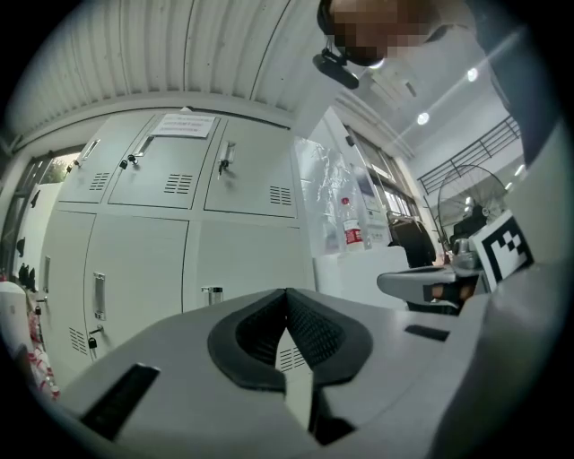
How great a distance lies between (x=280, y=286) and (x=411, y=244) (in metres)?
1.81

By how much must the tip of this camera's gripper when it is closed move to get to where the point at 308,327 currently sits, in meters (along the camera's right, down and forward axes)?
(0.007, 0.015, -0.033)

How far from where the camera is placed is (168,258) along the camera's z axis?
233 millimetres

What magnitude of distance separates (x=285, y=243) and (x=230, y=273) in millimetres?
158

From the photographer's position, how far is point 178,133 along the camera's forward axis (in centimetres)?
33.0

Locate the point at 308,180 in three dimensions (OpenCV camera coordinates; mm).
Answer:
(104, -206, 595)

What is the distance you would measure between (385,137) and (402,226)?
4.32 metres

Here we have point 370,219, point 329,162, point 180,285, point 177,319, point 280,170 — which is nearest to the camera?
point 177,319

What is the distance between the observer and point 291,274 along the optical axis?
33.3 centimetres

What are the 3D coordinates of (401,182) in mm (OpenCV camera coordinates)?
(3935, -1484, 3687)

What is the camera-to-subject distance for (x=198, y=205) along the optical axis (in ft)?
0.98

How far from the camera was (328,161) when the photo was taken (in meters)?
0.72

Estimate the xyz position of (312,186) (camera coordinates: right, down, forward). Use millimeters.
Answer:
(119, -181, 593)

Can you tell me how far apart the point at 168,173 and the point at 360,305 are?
1.546 ft

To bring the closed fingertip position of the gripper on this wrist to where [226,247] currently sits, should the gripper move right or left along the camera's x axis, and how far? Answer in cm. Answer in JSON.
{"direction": "left", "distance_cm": 14.6}

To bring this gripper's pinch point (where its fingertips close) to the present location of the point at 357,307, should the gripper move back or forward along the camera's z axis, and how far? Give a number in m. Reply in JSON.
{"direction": "back", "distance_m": 0.037}

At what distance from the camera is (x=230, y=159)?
37.9cm

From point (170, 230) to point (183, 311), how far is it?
7.02 inches

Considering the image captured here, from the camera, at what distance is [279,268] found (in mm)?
327

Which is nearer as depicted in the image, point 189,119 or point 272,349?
point 272,349

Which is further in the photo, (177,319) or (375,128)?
(375,128)

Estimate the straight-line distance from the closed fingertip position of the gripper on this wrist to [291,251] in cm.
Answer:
24.7

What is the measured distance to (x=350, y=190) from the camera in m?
0.71

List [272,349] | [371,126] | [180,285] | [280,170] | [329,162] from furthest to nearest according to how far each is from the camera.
[371,126], [329,162], [280,170], [180,285], [272,349]

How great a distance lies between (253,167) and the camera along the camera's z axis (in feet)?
1.32

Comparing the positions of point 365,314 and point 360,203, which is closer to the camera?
point 365,314

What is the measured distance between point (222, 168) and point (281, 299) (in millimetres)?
378
